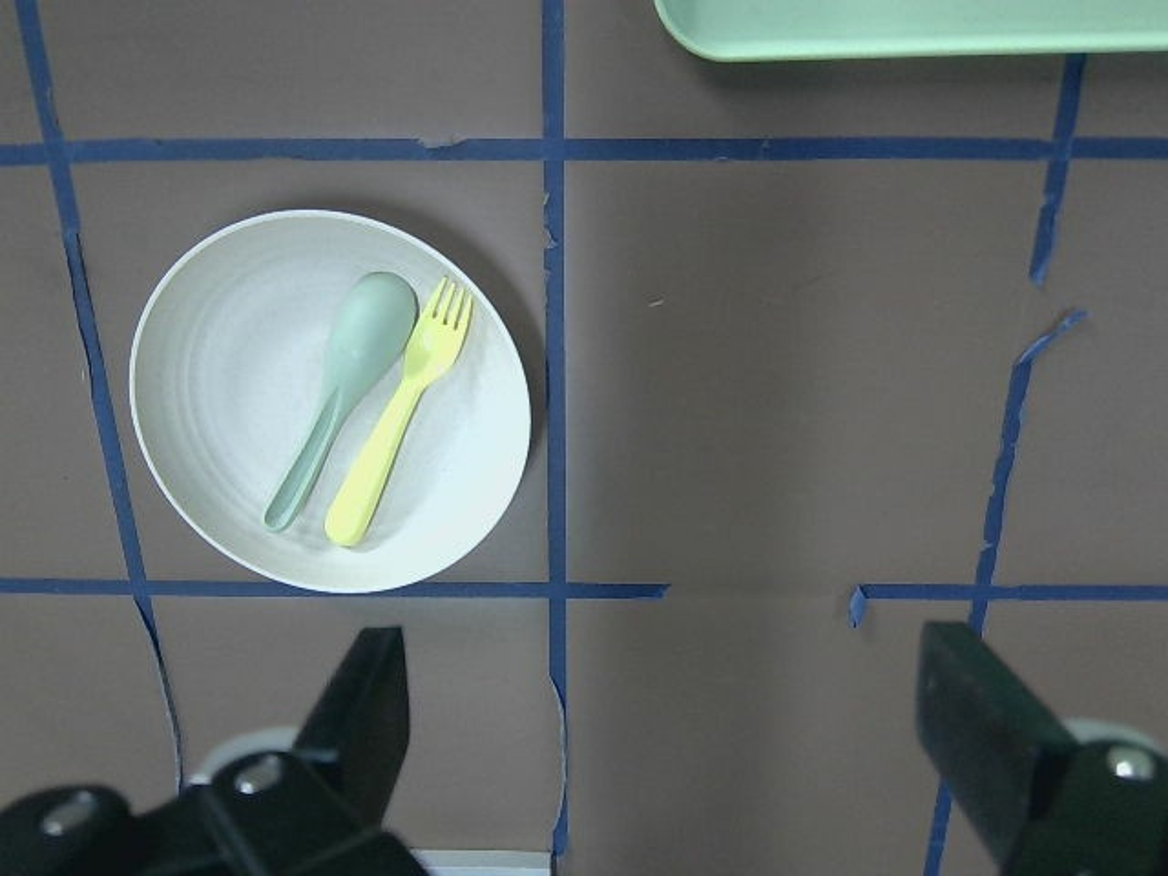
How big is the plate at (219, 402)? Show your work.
Physical size ≈ 19.7 cm
Opposite edges: (183, 256), (473, 546)
Size in pixels = √((473 - 183)² + (546 - 256)²) = 410 px
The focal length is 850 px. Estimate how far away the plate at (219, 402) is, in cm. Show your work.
Depth = focal length · physical size / size in pixels = 850 · 19.7 / 410 = 40.8 cm
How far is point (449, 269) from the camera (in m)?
0.400
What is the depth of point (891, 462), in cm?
45.3
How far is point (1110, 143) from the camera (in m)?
0.398
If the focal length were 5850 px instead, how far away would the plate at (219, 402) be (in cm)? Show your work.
Depth = focal length · physical size / size in pixels = 5850 · 19.7 / 410 = 281.1 cm
